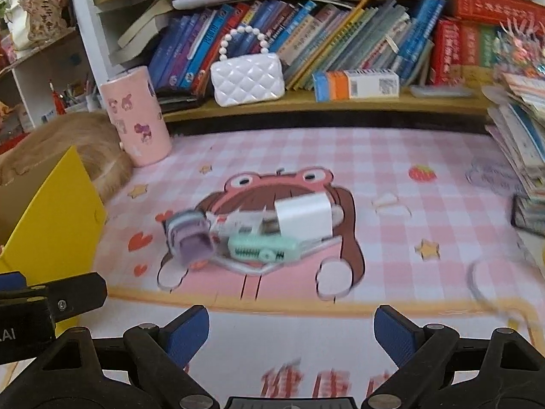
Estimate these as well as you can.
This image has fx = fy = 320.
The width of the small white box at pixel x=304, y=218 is 0.05 m.
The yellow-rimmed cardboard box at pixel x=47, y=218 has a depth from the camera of 0.25 m.
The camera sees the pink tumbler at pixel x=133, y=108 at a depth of 0.43 m.
